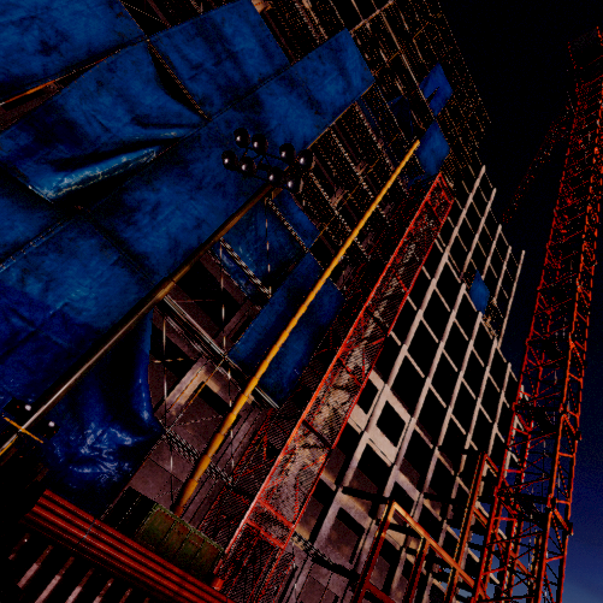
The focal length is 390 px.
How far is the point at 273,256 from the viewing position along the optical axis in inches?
824

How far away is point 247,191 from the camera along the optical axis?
19.9m

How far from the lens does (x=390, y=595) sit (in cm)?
2406

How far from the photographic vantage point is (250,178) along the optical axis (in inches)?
797

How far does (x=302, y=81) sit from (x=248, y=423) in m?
20.4

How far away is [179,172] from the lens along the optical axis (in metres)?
17.7

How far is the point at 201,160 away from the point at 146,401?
36.5 ft

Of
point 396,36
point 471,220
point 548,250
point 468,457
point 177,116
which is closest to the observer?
point 177,116

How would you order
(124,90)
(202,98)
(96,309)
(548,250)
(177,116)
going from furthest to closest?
1. (548,250)
2. (202,98)
3. (177,116)
4. (124,90)
5. (96,309)

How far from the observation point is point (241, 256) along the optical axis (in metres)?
19.7

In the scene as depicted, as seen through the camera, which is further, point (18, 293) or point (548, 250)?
point (548, 250)

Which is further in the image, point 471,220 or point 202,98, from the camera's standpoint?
point 471,220

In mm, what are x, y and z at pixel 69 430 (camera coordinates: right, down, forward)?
(-7851, 4389, 13092)

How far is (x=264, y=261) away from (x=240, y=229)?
6.72ft

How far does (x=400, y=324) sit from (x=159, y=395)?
21341 millimetres

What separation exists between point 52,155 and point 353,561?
25.7 metres

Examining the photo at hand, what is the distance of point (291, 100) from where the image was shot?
23.3m

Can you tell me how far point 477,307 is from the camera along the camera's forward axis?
144ft

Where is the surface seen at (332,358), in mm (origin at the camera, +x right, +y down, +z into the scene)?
(1713, 3070, 20510)

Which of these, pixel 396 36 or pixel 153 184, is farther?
pixel 396 36

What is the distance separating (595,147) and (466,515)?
114ft

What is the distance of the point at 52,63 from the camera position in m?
15.1

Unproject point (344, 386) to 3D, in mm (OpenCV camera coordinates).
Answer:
(2379, 4661, 20592)
